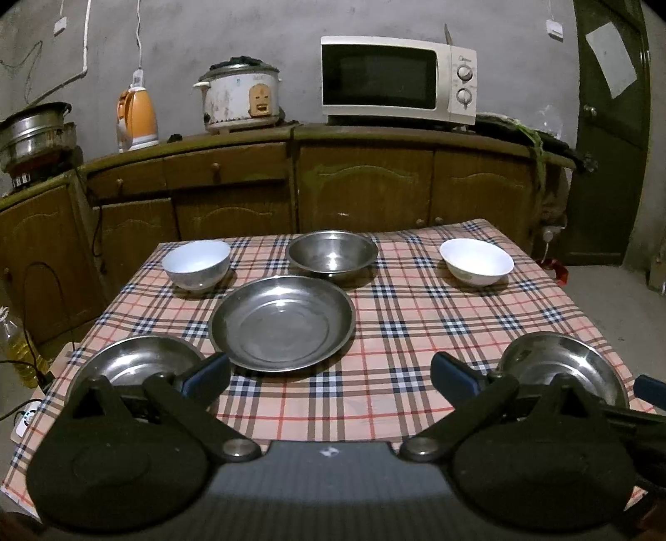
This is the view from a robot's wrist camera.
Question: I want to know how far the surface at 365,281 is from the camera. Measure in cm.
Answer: The surface at 365,281 sits about 55.9 centimetres away.

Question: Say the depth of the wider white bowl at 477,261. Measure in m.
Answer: Estimated at 0.586 metres.

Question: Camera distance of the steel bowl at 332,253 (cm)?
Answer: The steel bowl at 332,253 sits about 61.4 centimetres away.

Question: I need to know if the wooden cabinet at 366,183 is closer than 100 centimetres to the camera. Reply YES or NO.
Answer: YES

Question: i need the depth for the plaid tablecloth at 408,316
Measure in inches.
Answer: 18.6 inches from the camera.

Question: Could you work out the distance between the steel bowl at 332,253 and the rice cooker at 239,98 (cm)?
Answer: That's roughly 62.3 centimetres.

